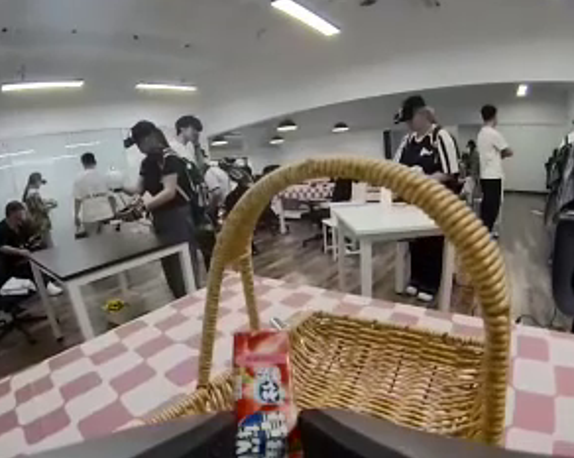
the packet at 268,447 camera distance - 9 centimeters
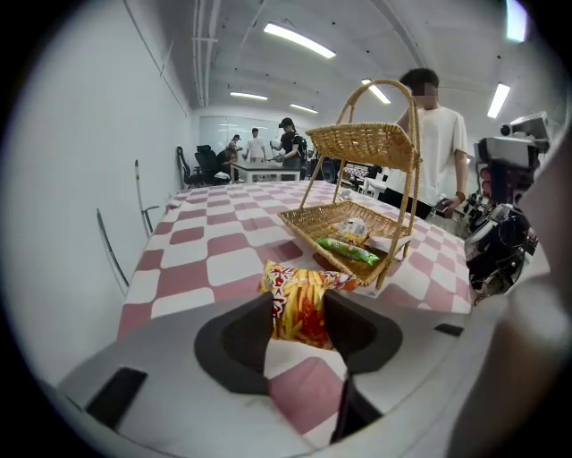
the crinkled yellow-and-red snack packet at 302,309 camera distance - 9 centimeters
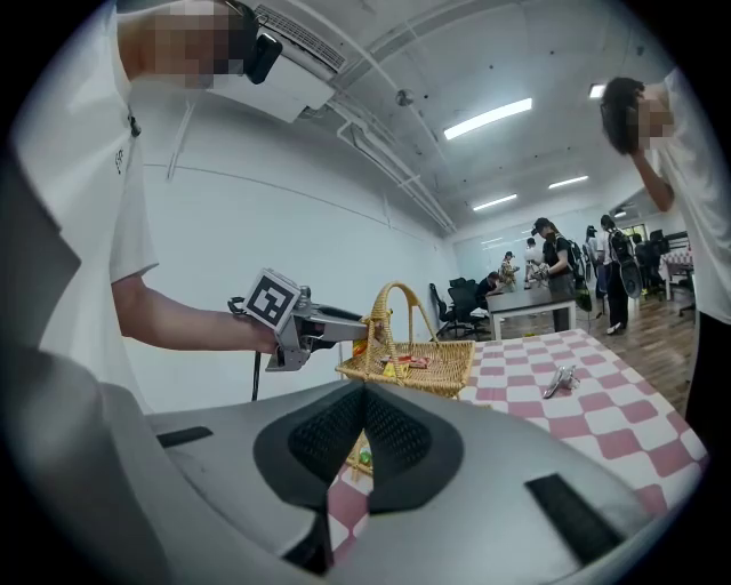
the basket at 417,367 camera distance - 28 centimeters
